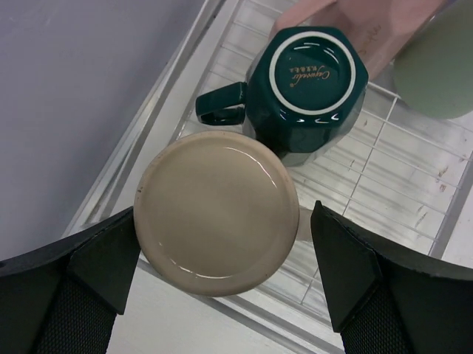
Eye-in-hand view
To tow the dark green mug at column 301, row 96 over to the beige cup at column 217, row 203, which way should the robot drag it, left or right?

Left

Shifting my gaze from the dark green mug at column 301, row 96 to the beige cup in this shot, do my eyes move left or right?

Left

